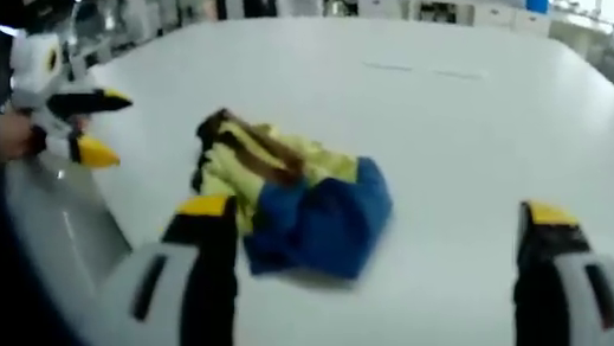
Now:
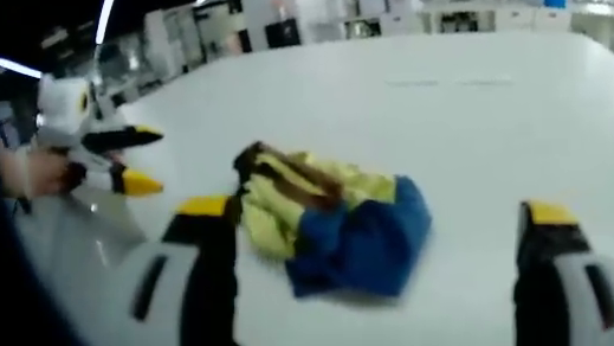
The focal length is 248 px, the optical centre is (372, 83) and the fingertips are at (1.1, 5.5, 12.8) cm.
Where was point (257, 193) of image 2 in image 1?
[218, 163]
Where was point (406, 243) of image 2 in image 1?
[365, 225]
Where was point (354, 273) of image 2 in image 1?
[312, 252]
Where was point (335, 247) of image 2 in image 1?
[293, 224]
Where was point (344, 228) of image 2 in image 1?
[303, 205]
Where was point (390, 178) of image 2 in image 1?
[353, 158]
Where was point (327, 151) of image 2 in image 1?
[293, 126]
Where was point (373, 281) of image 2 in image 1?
[331, 262]
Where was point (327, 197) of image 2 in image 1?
[288, 171]
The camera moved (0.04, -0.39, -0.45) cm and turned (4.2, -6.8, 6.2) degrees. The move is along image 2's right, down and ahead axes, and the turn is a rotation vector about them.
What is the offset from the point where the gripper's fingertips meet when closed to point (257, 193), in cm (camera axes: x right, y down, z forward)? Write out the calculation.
In image 1: (218, 163)
Lens distortion: too large to triangulate
Estimated depth ~ 22.4 cm
Right of the camera ~ -12.2 cm
Down from the camera ~ 11.7 cm
From the fingertips = (right, down, depth) - fingertips = (-12.2, 11.7, 22.4) - (1.1, 5.5, 12.8) = (-13.3, 6.2, 9.6) cm
Is that point where the fingertips would close? no
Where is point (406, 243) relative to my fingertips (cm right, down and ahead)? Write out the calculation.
In image 1: (365, 225)
Lens distortion: too large to triangulate
Estimated depth ~ 17.4 cm
Right of the camera ~ 2.8 cm
Down from the camera ~ 13.3 cm
From the fingertips = (right, down, depth) - fingertips = (2.8, 13.3, 17.4) - (1.1, 5.5, 12.8) = (1.7, 7.8, 4.6) cm
Is that point where the fingertips would close? no
